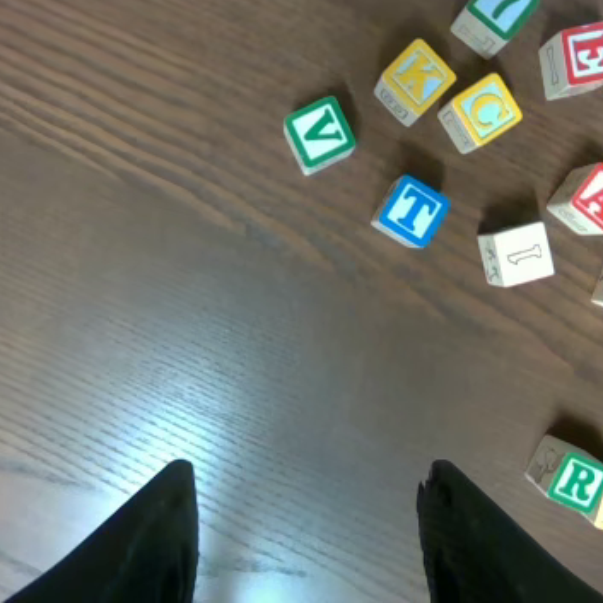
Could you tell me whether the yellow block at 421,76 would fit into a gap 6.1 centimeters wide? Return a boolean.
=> true
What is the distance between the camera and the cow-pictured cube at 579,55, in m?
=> It's about 0.30 meters away.
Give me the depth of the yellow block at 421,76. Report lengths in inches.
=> The depth is 12 inches.
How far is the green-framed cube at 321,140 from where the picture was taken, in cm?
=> It's 30 centimeters away.
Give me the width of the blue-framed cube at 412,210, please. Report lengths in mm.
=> Maybe 33 millimeters.
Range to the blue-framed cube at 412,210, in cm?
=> It's roughly 30 centimeters from the lens.
